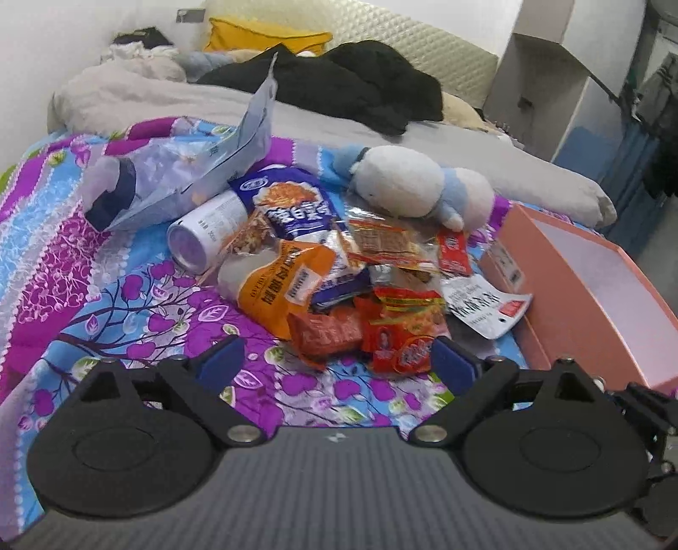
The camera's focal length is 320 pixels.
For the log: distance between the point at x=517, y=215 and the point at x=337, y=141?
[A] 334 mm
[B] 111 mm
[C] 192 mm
A
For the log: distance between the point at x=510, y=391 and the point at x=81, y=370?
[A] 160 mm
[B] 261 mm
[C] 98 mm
B
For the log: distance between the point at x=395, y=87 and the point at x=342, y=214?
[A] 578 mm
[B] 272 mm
A
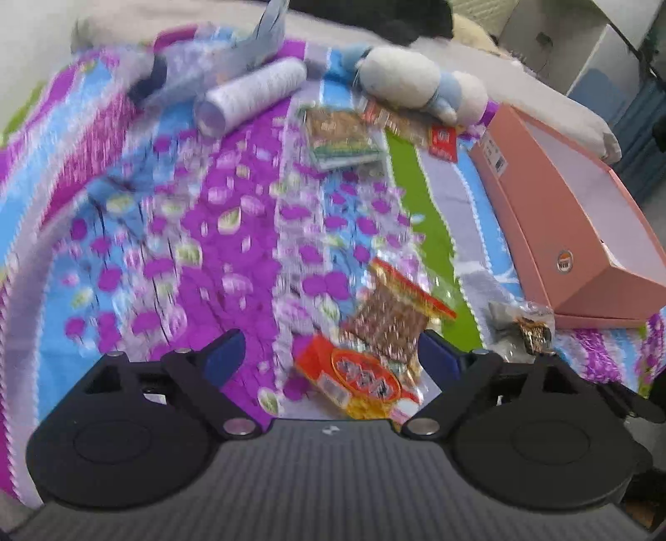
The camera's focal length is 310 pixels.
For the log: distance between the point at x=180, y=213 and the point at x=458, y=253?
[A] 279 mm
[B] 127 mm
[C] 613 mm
A
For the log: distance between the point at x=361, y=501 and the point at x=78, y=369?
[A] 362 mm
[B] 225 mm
B
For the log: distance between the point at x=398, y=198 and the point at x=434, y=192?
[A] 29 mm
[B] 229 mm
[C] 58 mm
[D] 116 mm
C
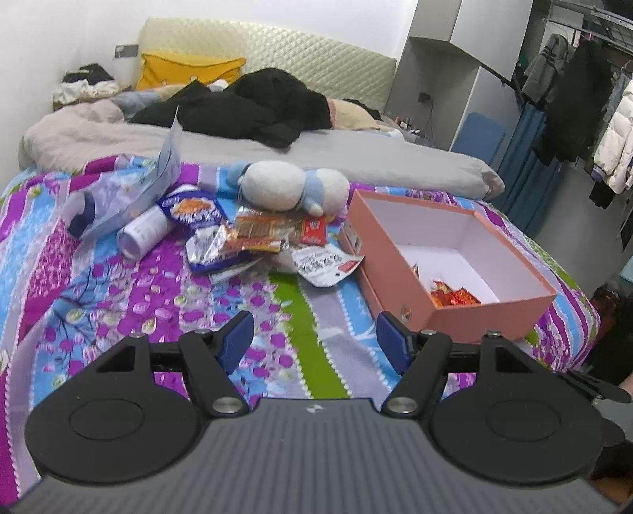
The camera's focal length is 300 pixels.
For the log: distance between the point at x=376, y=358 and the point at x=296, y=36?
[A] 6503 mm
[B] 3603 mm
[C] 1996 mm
C
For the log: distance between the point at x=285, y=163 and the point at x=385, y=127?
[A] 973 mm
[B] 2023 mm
A
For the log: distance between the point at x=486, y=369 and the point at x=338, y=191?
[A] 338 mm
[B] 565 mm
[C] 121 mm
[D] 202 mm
B
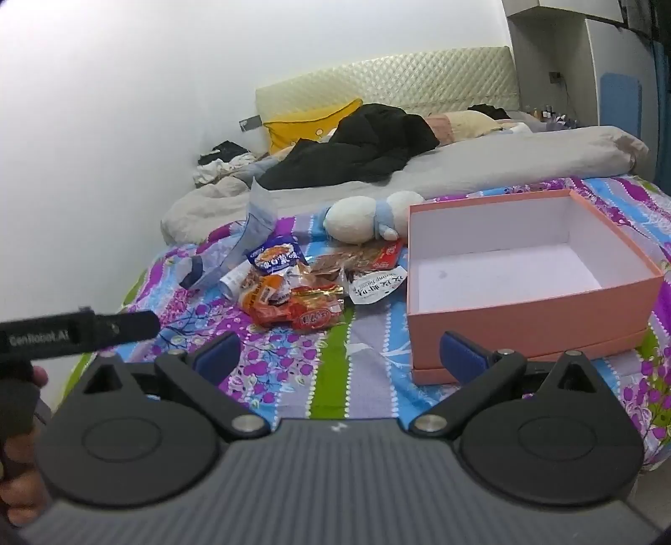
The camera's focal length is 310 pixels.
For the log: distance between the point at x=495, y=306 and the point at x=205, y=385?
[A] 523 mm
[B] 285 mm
B
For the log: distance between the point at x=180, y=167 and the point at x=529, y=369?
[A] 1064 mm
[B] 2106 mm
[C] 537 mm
B
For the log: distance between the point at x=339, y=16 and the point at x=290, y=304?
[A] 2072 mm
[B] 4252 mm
A
